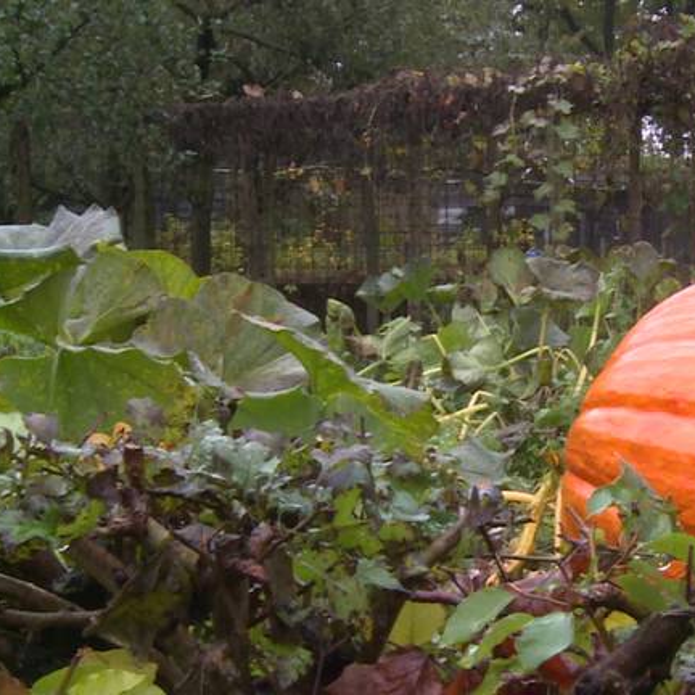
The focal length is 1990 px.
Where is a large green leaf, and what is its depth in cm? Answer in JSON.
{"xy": [359, 394], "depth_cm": 279.5}
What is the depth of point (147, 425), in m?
2.606
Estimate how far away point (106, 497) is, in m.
2.460
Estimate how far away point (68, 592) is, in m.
2.522
